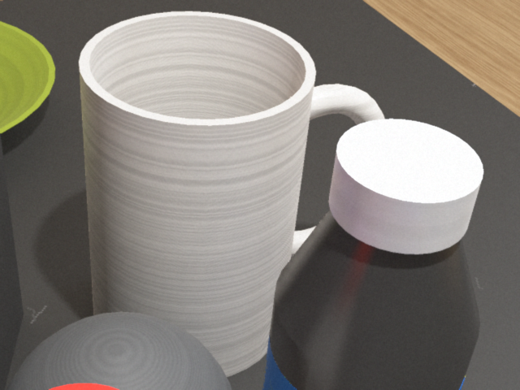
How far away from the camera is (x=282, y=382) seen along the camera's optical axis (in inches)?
7.65

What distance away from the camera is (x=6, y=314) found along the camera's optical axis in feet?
0.921

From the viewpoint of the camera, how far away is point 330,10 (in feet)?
1.803

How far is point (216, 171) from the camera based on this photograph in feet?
0.781

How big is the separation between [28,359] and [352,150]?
0.363 ft

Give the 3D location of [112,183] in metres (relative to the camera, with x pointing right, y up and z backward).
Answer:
(-0.044, 0.004, -0.250)

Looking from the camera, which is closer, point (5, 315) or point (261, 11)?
point (5, 315)

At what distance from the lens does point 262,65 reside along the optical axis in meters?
0.286

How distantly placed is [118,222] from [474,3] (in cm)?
231.2

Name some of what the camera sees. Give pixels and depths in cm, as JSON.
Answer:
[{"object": "bottle", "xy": [383, 270], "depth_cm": 17.0}]

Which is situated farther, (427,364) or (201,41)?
(201,41)

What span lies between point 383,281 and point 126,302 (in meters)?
0.128

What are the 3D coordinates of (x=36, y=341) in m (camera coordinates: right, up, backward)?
(-0.081, -0.053, -0.301)

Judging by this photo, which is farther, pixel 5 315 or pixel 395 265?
pixel 5 315

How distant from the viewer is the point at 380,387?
0.177 meters

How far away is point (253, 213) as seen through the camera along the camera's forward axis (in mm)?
253

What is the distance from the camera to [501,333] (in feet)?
1.059
